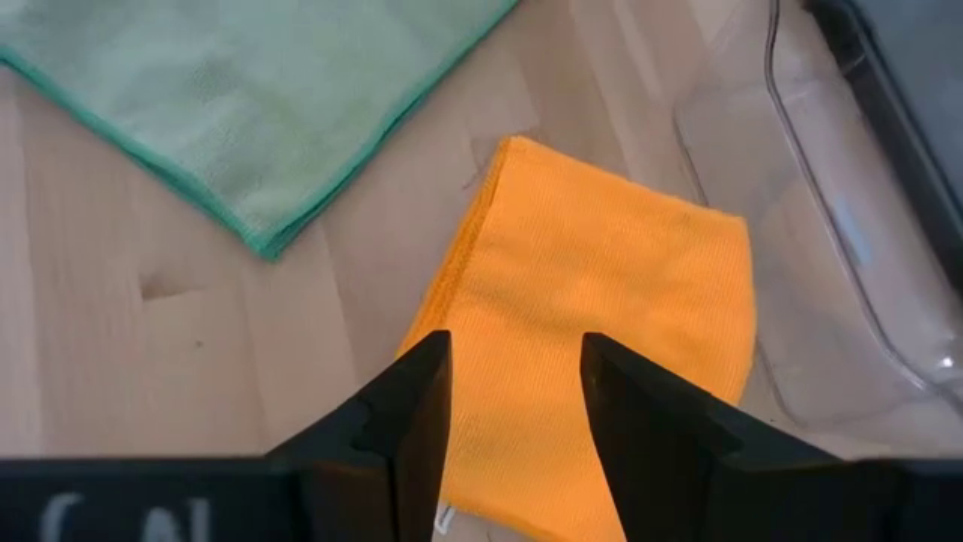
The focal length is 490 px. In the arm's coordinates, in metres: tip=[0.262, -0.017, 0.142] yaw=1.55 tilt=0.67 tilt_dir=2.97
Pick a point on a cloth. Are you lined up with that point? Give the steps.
Cloth: pixel (587, 255)
Spot straight below the gripper: (472, 386)
Offset right in the picture ≈ 0.057 m
Offset up in the picture ≈ 0.065 m
Picture right, in the arm's axes = (cos(yaw), sin(yaw)) = (cos(1.55), sin(1.55)) = (0.021, 1.000)
Picture up, in the arm's axes = (-sin(yaw), cos(yaw)) = (-1.000, 0.021)
Move = offset right × picture right + offset up × picture up = 0.057 × (0.021, 1.000) + 0.065 × (-1.000, 0.021) = (-0.064, 0.058) m
Target = tip + move = (0.262, -0.017) + (-0.064, 0.058) = (0.198, 0.041) m
Length of the move = √((-0.064)² + 0.058²) = 0.086 m
Lined up (within 0.02 m)? 0.086 ≥ 0.02, so no
